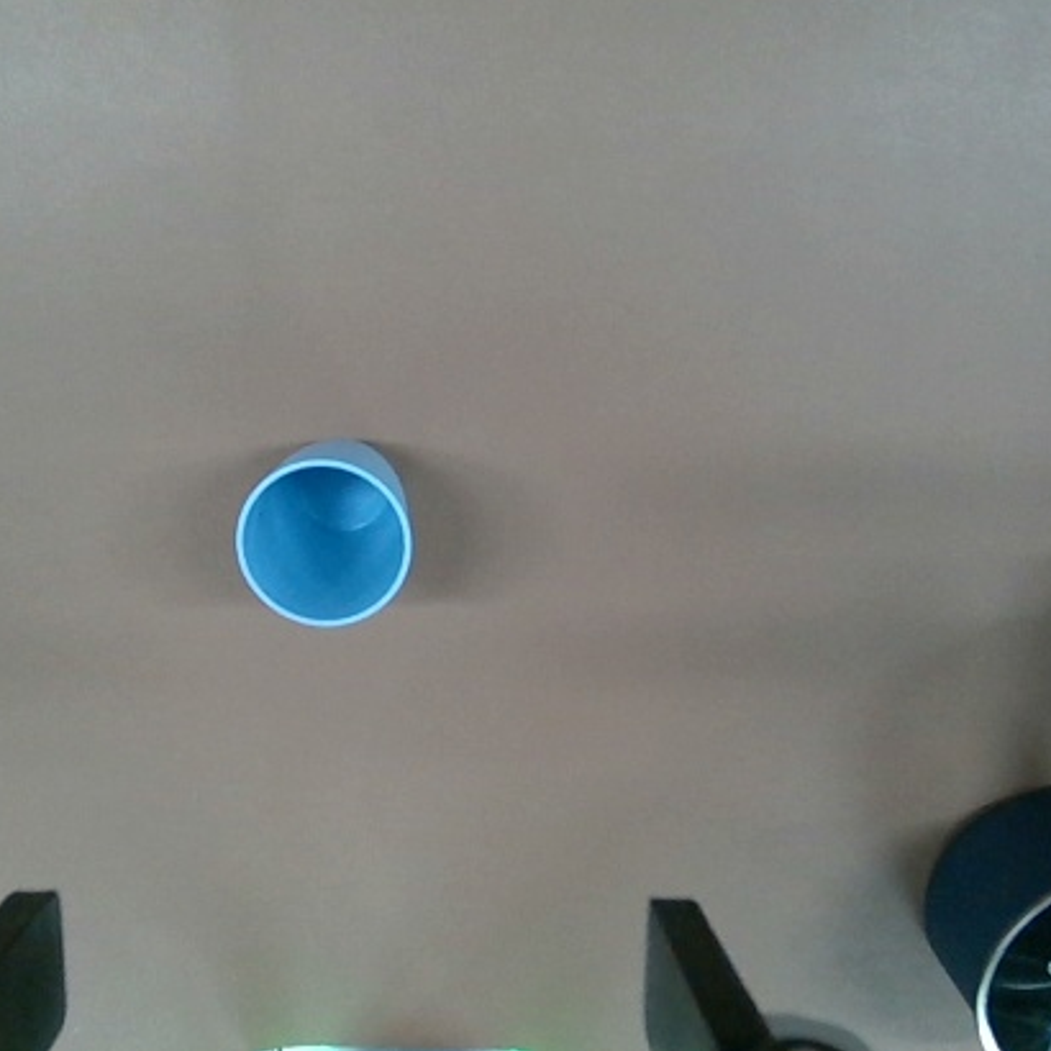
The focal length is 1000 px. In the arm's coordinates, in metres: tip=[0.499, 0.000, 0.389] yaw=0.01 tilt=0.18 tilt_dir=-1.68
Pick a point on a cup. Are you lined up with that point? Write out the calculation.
Cup: at (324, 531)
Spot straight below the gripper: (416, 457)
Error right in the image ≈ -0.051 m
Error up in the image ≈ -0.039 m
Image right, in the arm's axes = (cos(yaw), sin(yaw)) = (cos(0.01), sin(0.01)) = (1.000, 0.010)
Image up, in the arm's axes = (-sin(yaw), cos(yaw)) = (-0.010, 1.000)
Move = error right × image right + error up × image up = -0.051 × (1.000, 0.010) + (-0.039) × (-0.010, 1.000) = (-0.051, -0.040) m
New position = tip + move = (0.499, 0.000) + (-0.051, -0.040) = (0.448, -0.040) m
Length of the move = √((-0.051)² + (-0.040)²) = 0.065 m
Lined up (within 0.02 m)? 0.065 ≥ 0.02, so no
